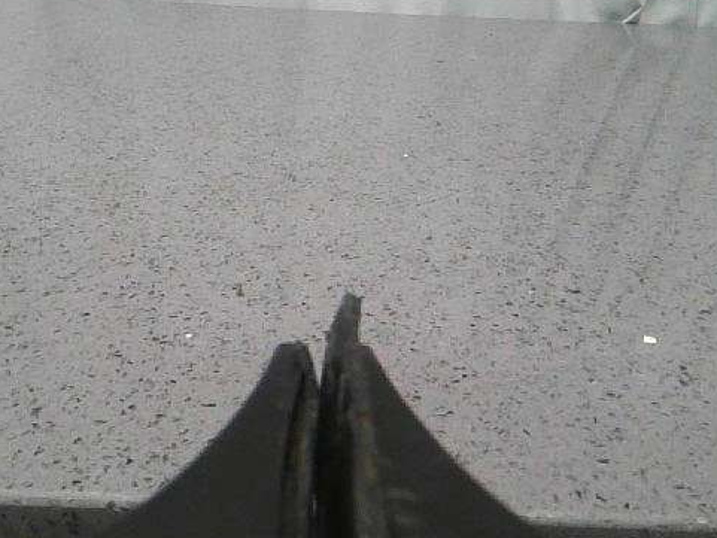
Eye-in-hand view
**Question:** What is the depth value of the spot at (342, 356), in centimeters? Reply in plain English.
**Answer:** The spot at (342, 356) sits 11.5 centimetres from the camera.

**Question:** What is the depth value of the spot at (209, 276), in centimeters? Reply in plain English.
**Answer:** The spot at (209, 276) sits 28.2 centimetres from the camera.

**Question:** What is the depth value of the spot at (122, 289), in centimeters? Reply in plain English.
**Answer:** The spot at (122, 289) sits 27.1 centimetres from the camera.

